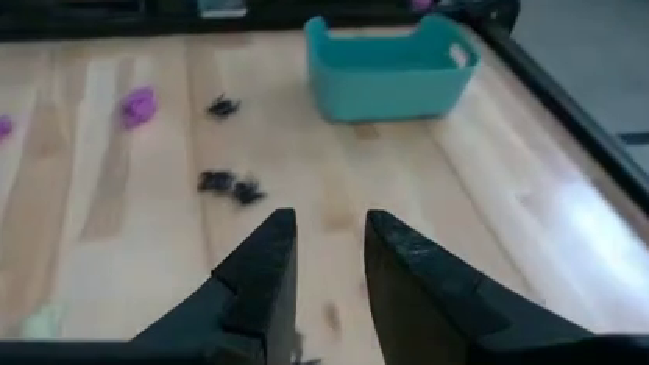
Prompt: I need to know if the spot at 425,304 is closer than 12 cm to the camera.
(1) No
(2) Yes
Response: 2

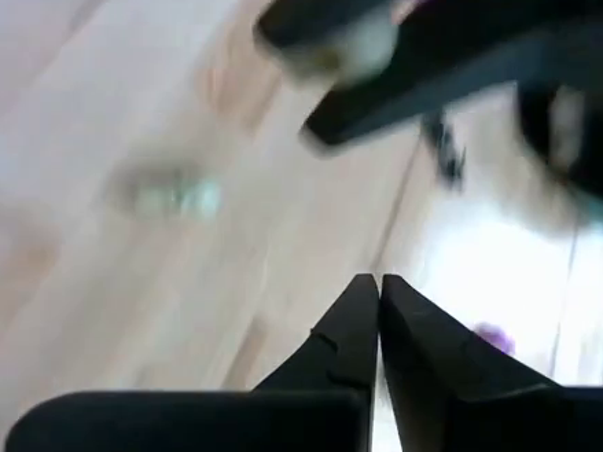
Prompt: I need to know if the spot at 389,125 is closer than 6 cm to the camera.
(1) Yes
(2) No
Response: 2

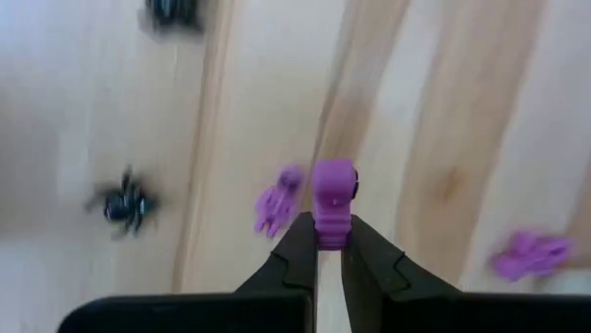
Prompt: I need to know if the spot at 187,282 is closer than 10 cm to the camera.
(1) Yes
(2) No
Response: 2

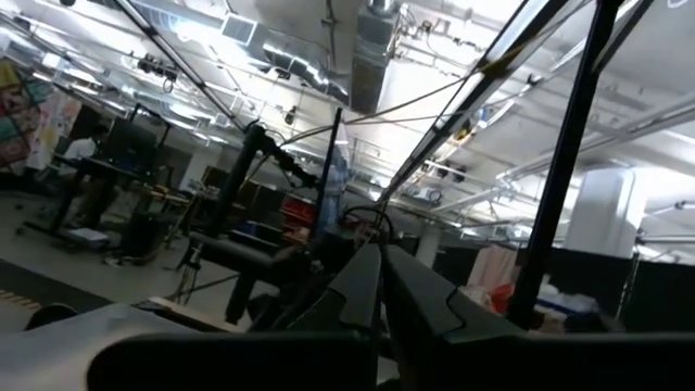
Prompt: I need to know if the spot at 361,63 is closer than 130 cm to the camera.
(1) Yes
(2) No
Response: 2

